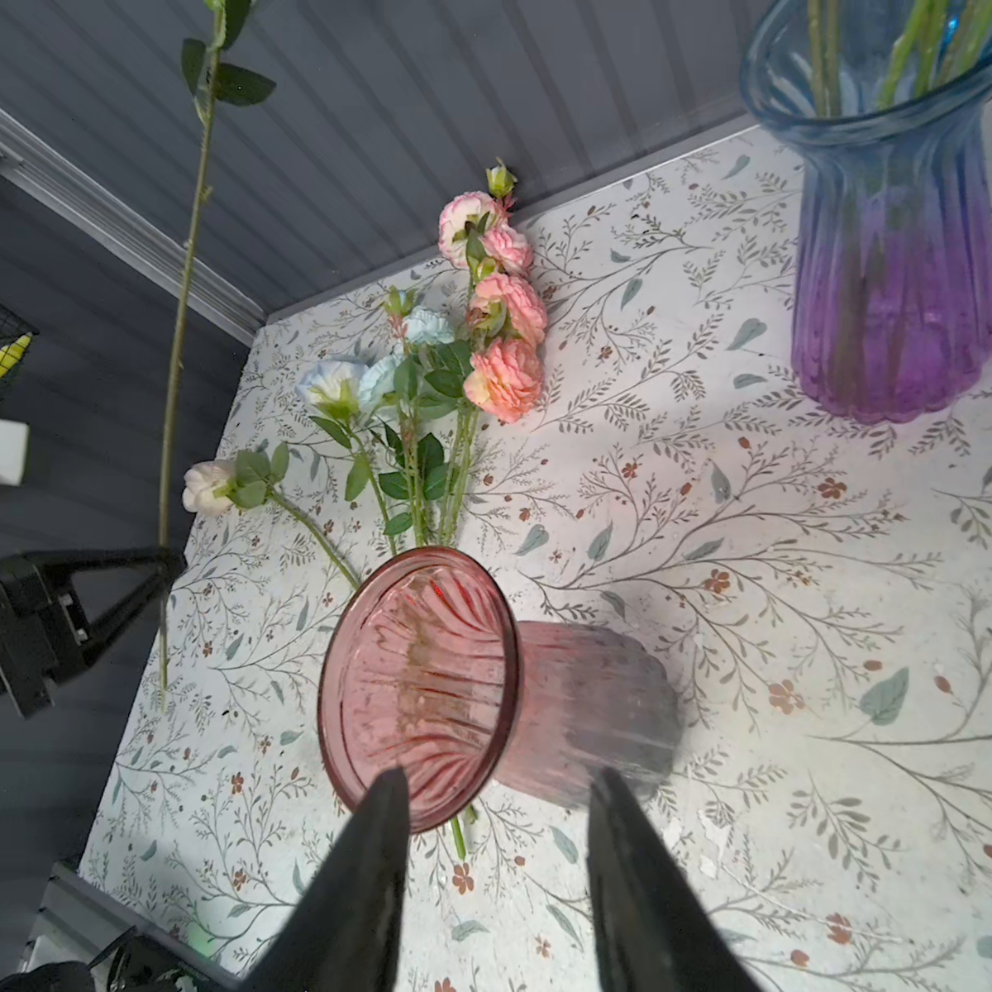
Question: Trimming the image from the top edge downward, which of the purple-blue vase near (894, 312) or the pink vase near (458, 693) stays visible longer?
Answer: the pink vase

Question: Scanning the image from right to left, would you reach the purple-blue vase near (894, 312) before or after the gripper?
Answer: before

Question: Using pixel coordinates with the origin at the top-left corner, does the purple-blue vase near (894, 312) have a smaller x value than the pink vase near (458, 693)?
Answer: no

